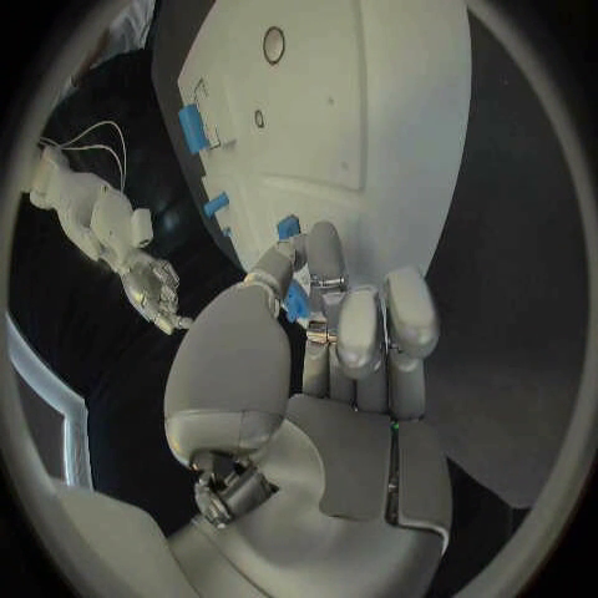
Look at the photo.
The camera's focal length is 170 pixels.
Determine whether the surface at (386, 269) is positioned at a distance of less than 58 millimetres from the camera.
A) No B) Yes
A) No
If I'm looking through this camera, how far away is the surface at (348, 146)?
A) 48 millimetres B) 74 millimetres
B) 74 millimetres
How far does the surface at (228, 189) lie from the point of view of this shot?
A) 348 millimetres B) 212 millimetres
B) 212 millimetres
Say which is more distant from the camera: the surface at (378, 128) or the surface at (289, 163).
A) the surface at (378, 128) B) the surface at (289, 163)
B) the surface at (289, 163)
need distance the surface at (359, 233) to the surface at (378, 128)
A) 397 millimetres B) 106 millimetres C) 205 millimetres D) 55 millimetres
D) 55 millimetres
